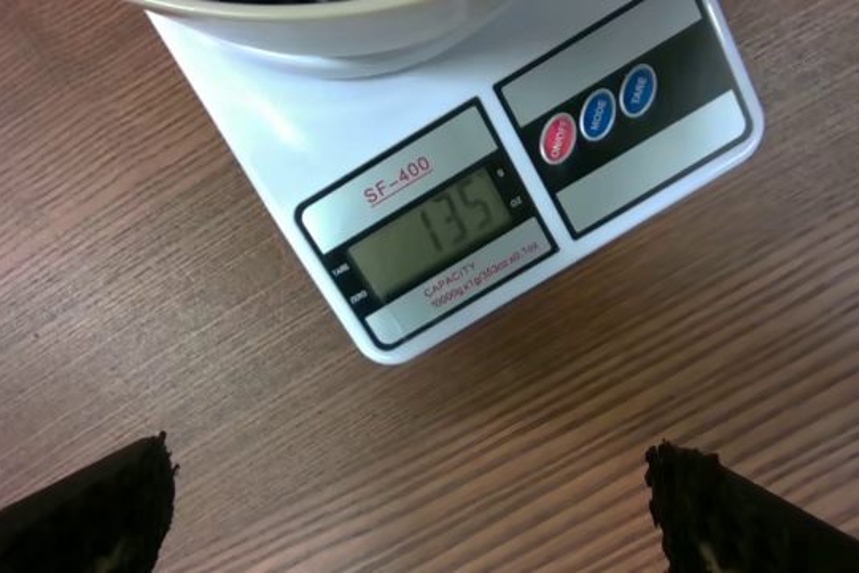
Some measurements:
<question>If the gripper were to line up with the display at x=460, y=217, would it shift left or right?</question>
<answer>right</answer>
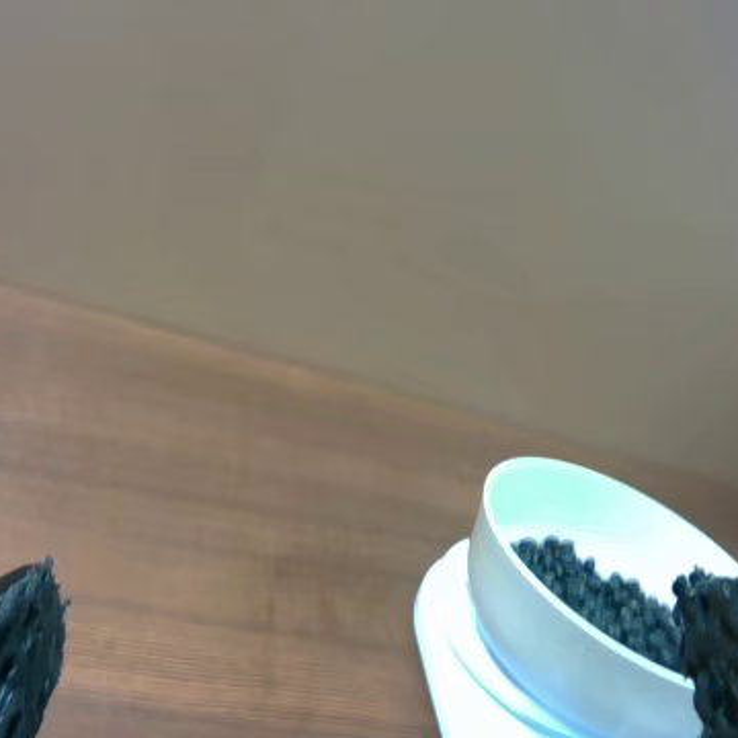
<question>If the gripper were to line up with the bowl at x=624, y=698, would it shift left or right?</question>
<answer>right</answer>
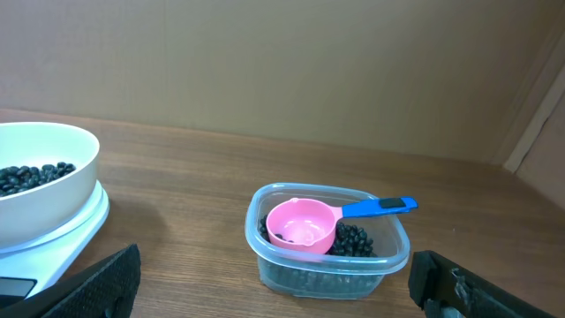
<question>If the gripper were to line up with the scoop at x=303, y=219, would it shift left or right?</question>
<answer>right</answer>
